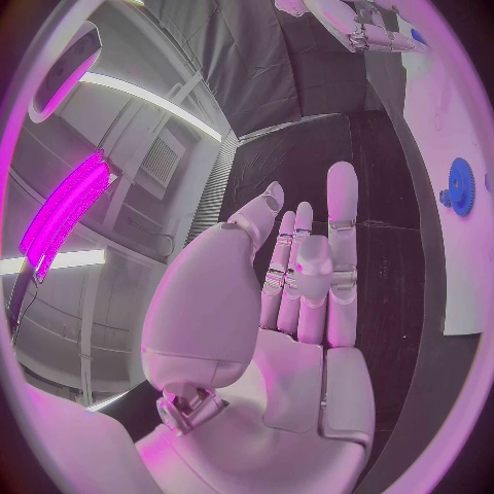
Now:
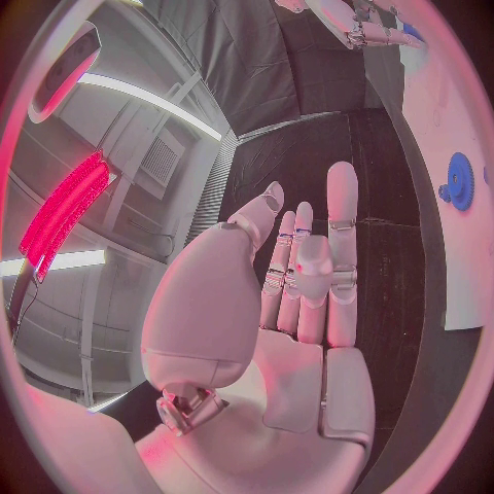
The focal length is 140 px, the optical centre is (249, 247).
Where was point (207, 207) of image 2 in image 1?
[207, 207]
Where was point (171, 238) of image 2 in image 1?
[171, 238]
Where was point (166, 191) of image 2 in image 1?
[166, 192]
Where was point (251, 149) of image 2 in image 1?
[252, 150]
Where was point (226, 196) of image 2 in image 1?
[227, 196]
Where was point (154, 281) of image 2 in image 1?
[154, 281]
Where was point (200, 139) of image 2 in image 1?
[200, 139]
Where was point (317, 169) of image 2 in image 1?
[317, 170]
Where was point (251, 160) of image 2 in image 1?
[252, 161]
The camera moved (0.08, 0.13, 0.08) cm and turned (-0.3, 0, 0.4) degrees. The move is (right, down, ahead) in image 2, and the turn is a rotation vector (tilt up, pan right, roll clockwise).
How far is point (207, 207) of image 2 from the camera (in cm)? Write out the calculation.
In image 1: (207, 207)
Lens distortion: too large to triangulate
Depth by eye ≈ 120.7 cm
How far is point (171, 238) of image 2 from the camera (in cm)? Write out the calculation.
In image 1: (171, 238)
Lens distortion: too large to triangulate
Depth by eye ≈ 142.1 cm
